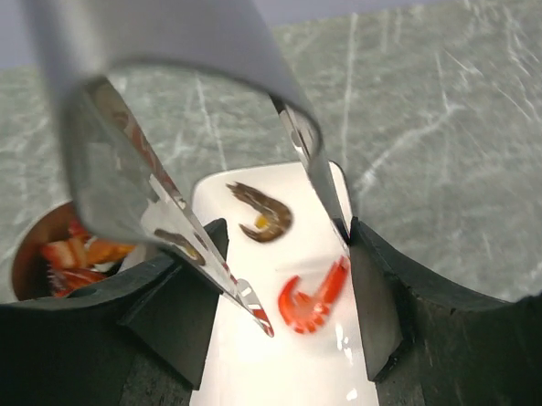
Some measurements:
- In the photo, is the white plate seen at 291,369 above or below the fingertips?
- below
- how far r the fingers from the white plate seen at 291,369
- roughly 8 inches
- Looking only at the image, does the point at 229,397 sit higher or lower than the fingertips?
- lower
